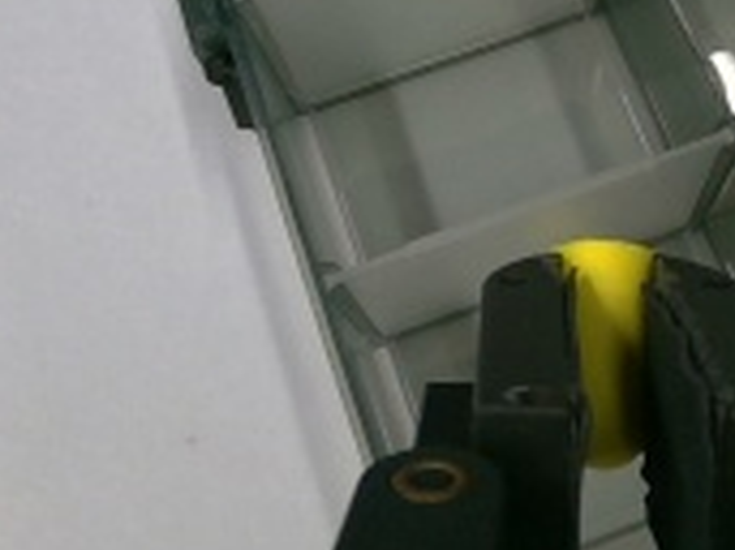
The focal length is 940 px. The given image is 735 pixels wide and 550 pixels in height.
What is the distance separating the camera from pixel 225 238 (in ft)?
0.596

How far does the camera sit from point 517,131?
0.175m

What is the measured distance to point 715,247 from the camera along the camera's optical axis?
6.17 inches

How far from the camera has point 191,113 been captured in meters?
0.190

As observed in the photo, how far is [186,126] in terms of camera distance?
0.189 metres

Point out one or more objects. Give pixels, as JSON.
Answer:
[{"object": "small yellow ball", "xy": [599, 333]}]

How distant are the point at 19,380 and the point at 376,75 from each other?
0.086 meters

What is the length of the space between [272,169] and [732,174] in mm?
68

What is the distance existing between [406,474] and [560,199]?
0.071 metres

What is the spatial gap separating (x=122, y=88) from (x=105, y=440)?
69 mm

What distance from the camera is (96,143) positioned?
0.192m

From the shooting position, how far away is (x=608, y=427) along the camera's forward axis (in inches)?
3.52

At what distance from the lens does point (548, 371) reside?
0.075 m

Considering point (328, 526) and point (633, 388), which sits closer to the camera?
point (633, 388)

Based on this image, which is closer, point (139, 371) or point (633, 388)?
point (633, 388)

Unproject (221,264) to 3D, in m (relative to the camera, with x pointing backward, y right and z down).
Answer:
(-0.180, -0.026, -0.002)

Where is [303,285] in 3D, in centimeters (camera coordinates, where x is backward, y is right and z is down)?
(-17.6, -1.1, 0.2)

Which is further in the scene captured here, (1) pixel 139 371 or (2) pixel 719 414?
(1) pixel 139 371
